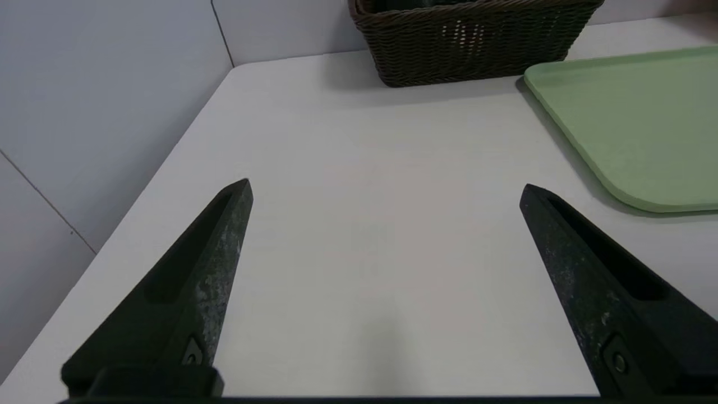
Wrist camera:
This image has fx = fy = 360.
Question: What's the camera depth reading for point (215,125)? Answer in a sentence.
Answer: I'd say 46.1 cm.

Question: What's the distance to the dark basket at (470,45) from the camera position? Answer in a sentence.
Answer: The camera is 42.5 cm from the dark basket at (470,45).

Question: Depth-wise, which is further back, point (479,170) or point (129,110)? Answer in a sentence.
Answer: That would be point (129,110).

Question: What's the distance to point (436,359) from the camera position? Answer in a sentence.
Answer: The depth is 20.5 cm.

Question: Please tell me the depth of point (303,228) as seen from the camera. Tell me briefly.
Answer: About 29.9 cm from the camera.

